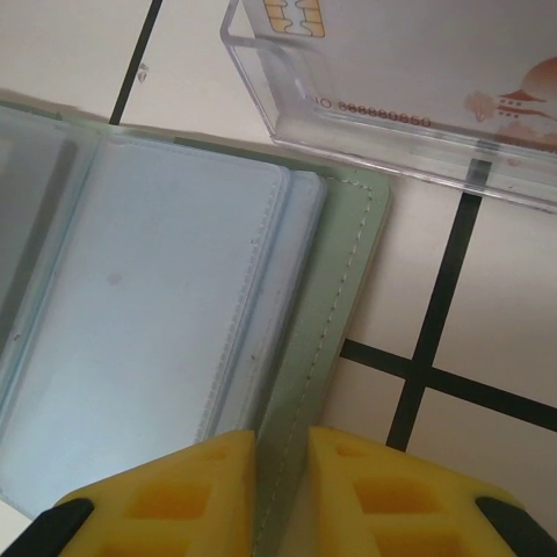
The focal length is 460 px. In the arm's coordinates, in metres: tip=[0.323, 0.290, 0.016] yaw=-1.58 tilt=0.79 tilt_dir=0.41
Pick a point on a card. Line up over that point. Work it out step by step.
Card: pixel (551, 93)
Going straight down, the gripper lands at: (284, 452)
Error right in the picture ≈ 0.054 m
Error up in the picture ≈ 0.054 m
Picture right, in the arm's axes = (cos(yaw), sin(yaw)) = (cos(-1.58), sin(-1.58)) = (-0.009, -1.000)
Picture up, in the arm's axes = (-sin(yaw), cos(yaw)) = (1.000, -0.009)
Move = error right × picture right + error up × picture up = 0.054 × (-0.009, -1.000) + 0.054 × (1.000, -0.009) = (0.054, -0.054) m
Goal = tip + move = (0.323, 0.290) + (0.054, -0.054) = (0.377, 0.236) m
Length of the move = √(0.054² + (-0.054)²) = 0.076 m
Lined up to begin with (within 0.02 m)? 0.076 ≥ 0.02, so no
